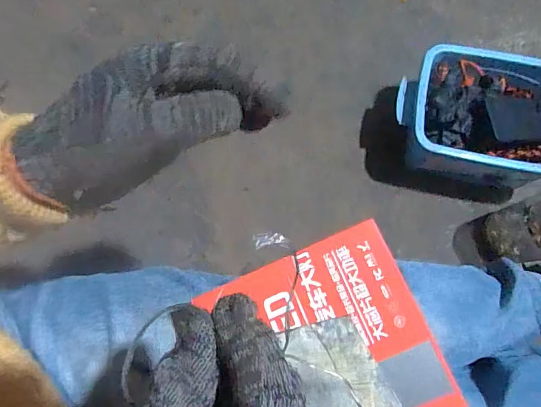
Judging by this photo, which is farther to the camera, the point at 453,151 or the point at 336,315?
the point at 453,151

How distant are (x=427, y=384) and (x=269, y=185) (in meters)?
0.594

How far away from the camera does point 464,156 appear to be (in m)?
0.639

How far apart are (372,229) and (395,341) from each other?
0.078 m

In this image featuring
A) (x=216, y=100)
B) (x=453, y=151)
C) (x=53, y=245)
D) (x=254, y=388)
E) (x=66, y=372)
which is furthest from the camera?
(x=53, y=245)

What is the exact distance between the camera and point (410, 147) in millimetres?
765

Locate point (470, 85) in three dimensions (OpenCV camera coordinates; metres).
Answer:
(0.328, -0.193, 0.680)

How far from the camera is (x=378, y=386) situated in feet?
0.906

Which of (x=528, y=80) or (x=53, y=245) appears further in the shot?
(x=53, y=245)

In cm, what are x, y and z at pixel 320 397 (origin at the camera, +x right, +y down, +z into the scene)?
(3.4, 12.9, 28.1)

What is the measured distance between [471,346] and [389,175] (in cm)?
44.0

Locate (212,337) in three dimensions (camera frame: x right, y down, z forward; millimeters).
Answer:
(-23, 54, 173)

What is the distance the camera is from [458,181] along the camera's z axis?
2.425ft

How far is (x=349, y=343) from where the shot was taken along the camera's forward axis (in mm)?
288

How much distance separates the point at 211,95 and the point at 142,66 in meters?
0.043

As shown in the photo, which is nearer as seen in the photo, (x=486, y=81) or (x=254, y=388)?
(x=254, y=388)

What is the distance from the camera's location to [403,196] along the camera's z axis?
2.571ft

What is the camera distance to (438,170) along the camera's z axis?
74.6 cm

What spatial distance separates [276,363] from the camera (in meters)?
0.161

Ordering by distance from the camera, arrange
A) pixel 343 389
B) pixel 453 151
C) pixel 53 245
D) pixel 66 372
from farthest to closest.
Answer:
pixel 53 245 > pixel 453 151 > pixel 66 372 > pixel 343 389

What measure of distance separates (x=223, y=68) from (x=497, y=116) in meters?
0.596

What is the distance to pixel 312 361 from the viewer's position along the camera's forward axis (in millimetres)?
290

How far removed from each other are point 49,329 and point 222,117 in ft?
0.962
